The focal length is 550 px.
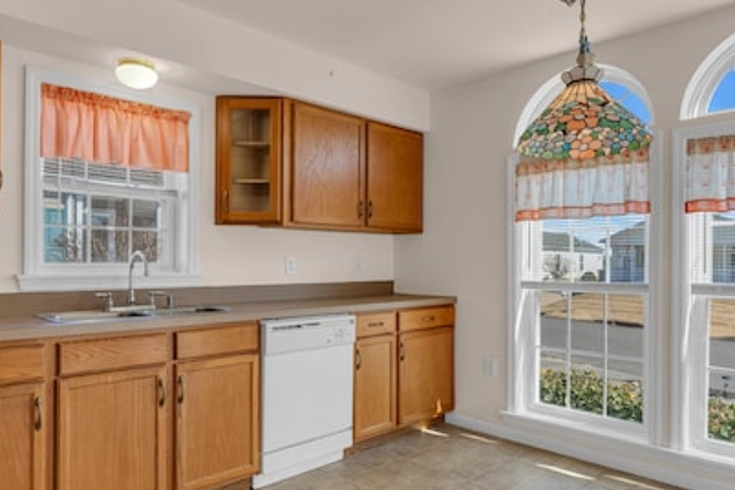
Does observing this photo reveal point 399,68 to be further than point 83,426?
Yes

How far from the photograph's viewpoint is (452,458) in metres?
3.37

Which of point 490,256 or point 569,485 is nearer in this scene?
point 569,485

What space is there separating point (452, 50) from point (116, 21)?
1.89m

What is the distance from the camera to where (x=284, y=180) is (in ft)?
11.2

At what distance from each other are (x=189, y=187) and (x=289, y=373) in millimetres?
1276

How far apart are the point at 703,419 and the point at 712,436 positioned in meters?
0.10

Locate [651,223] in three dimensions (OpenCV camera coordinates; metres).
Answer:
(1.63, -0.12, 3.09)

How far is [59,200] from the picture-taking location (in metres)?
2.95

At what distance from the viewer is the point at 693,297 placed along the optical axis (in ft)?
9.69

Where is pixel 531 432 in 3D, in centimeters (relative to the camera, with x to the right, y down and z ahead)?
(110, 126, 358)

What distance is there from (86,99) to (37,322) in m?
1.25

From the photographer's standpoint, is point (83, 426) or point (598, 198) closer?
point (83, 426)

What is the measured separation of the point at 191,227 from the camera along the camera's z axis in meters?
3.35

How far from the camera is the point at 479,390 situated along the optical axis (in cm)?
392

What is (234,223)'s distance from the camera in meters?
3.47

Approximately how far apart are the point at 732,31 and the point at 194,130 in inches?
118

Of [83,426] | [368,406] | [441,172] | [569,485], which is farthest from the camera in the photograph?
[441,172]

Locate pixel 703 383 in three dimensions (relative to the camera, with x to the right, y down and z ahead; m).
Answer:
(1.86, 0.77, 2.94)

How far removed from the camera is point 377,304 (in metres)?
3.57

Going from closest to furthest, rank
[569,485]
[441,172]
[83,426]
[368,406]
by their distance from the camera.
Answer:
[83,426], [569,485], [368,406], [441,172]

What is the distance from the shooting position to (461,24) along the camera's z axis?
310 centimetres

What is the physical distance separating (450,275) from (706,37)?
2.16 m
